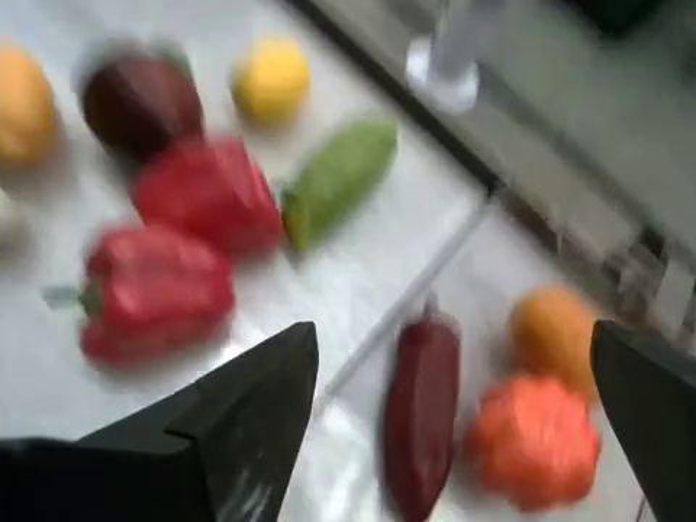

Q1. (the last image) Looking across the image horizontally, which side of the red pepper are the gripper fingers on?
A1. right

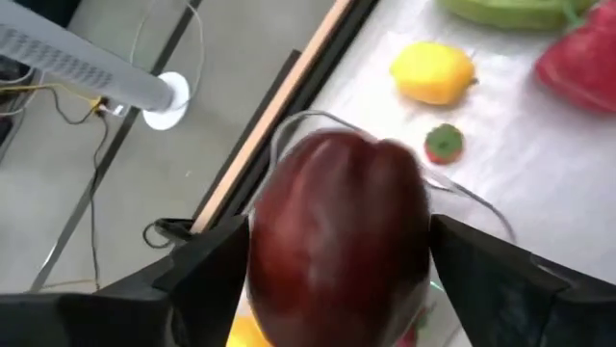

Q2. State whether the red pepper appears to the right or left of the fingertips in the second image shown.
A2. right

